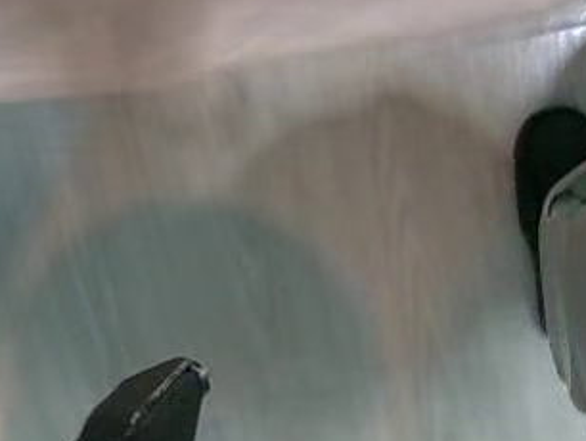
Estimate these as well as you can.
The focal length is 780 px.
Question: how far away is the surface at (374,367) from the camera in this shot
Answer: 64.1 cm

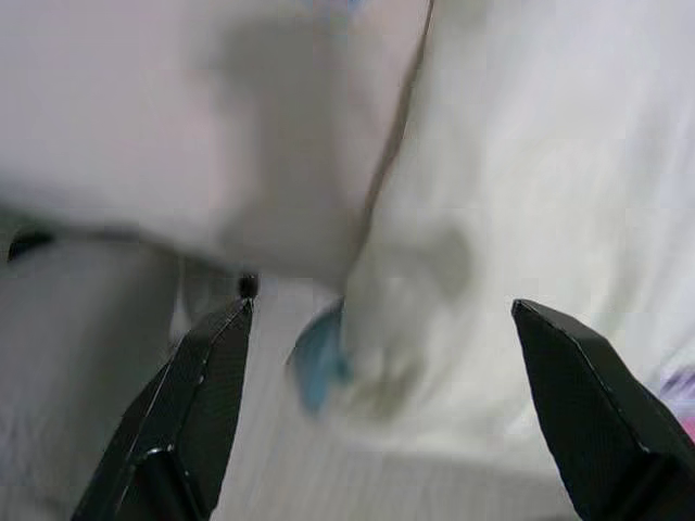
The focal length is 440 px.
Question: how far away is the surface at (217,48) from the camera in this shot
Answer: 21.9 cm

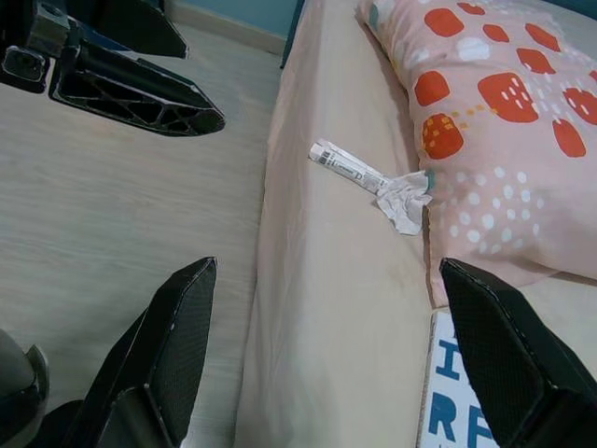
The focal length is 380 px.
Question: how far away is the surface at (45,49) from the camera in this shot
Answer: 13.1 cm

